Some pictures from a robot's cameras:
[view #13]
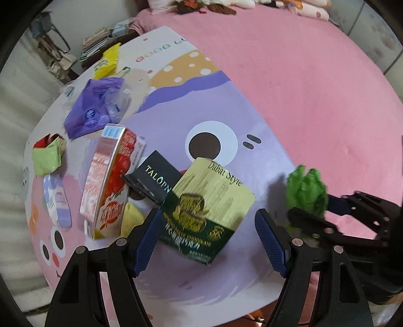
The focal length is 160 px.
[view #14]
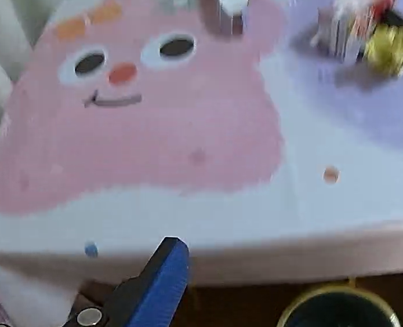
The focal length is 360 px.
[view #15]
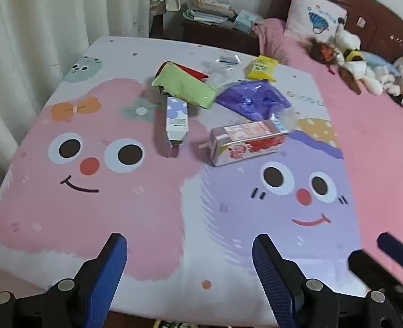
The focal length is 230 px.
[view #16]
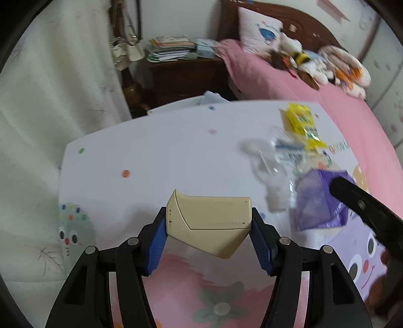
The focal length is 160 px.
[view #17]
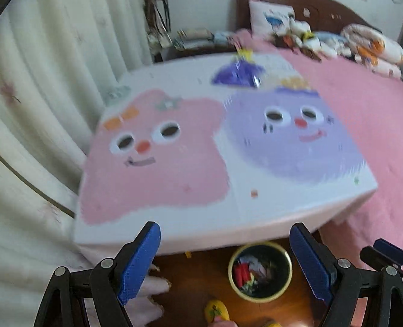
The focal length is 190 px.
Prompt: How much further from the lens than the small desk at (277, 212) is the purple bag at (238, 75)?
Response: 216 mm

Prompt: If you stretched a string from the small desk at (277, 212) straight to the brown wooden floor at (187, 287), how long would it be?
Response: 738 mm

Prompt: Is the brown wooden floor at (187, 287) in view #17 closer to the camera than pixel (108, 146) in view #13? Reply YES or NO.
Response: NO

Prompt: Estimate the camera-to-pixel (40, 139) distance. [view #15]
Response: 385 mm

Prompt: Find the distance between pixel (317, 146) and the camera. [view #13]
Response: 333 mm

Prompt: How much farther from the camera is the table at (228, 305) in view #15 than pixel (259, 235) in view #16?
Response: 199 mm

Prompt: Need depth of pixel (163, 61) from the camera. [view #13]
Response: 242 mm

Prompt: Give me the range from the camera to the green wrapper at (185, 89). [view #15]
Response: 431 mm

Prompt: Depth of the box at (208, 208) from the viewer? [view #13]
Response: 133 mm

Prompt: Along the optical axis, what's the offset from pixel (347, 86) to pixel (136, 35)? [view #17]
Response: 149 mm

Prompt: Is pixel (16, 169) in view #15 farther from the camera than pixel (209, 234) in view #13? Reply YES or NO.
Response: YES

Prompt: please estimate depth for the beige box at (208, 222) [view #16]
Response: 102 mm

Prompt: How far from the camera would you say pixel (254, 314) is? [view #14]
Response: 869 mm

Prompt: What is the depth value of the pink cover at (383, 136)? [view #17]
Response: 538 mm

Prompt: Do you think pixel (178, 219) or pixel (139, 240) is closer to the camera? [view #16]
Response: pixel (139, 240)

